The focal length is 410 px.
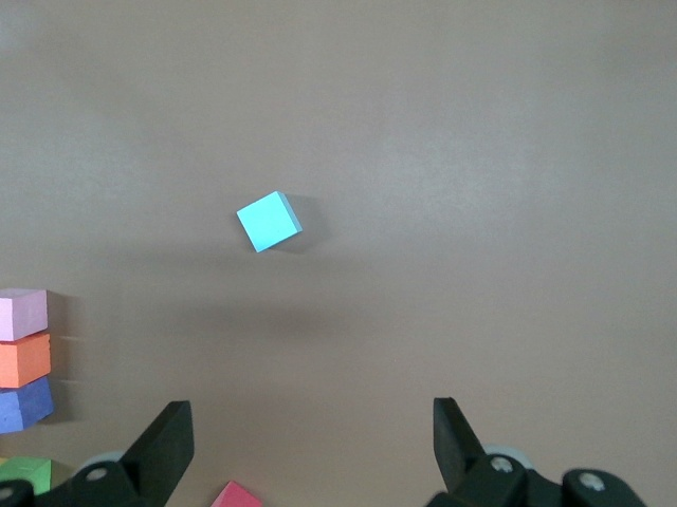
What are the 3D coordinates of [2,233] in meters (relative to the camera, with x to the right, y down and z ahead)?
(-0.504, -0.032, 0.604)

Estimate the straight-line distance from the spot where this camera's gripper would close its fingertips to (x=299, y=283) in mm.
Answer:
428

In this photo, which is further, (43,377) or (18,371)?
(43,377)

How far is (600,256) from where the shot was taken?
564 millimetres

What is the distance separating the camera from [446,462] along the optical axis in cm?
13.4

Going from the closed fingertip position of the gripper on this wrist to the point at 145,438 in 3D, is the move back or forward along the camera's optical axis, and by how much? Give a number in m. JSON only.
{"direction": "back", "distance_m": 0.043}

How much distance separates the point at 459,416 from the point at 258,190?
49.6 cm

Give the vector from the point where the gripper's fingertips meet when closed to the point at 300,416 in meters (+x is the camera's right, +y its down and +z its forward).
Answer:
(-0.049, 0.182, 0.445)

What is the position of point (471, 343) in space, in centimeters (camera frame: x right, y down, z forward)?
(18.7, 12.7, 58.5)

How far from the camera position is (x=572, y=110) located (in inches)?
21.55

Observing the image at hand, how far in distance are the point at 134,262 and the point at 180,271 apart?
0.070m

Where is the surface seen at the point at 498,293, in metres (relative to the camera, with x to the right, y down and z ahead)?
(0.223, 0.054, 0.576)

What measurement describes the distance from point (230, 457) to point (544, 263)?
1.788 feet

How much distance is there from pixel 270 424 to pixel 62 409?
325mm

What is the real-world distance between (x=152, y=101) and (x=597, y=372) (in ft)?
2.430

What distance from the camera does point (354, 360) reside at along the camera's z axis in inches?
23.46

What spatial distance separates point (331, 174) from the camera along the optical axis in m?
0.572

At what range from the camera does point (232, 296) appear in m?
0.595

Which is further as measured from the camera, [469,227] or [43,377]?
[43,377]

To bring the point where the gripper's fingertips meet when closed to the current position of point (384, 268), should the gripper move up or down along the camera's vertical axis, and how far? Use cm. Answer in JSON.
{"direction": "up", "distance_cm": 4.0}

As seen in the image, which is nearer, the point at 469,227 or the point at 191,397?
the point at 469,227

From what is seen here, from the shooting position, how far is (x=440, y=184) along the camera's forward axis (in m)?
0.566

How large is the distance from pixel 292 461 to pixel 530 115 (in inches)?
23.78

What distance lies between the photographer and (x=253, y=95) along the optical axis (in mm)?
567

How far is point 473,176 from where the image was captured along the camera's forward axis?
56.3 cm
